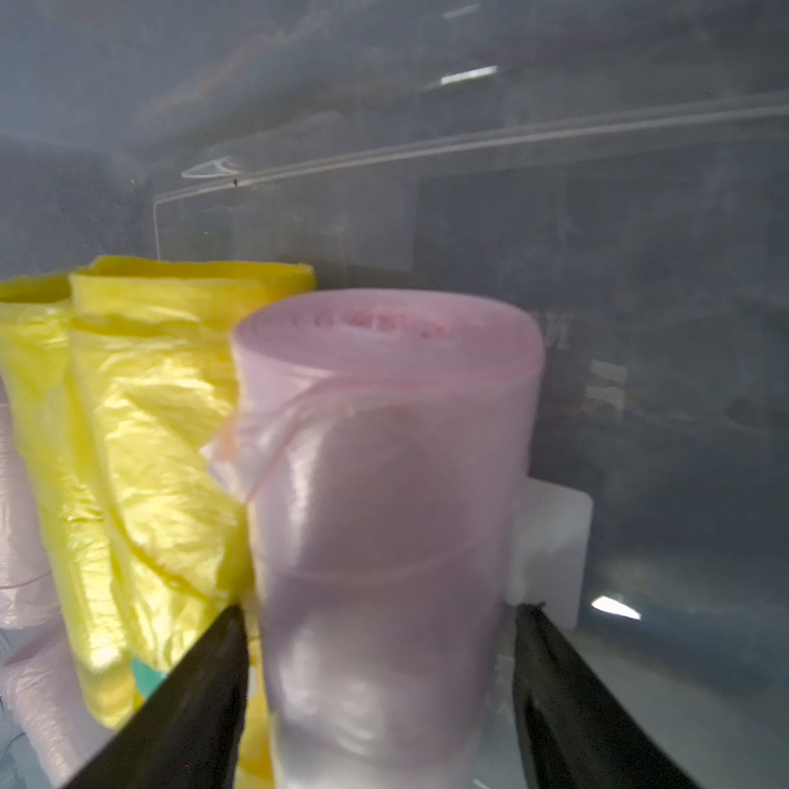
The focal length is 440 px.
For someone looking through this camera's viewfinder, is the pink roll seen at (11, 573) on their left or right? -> Left.
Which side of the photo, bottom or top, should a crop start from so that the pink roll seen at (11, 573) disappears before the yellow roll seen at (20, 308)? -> Bottom.
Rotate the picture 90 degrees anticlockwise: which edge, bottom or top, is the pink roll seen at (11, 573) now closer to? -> Bottom.
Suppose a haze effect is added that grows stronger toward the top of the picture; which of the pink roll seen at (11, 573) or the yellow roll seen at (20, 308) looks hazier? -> The yellow roll.
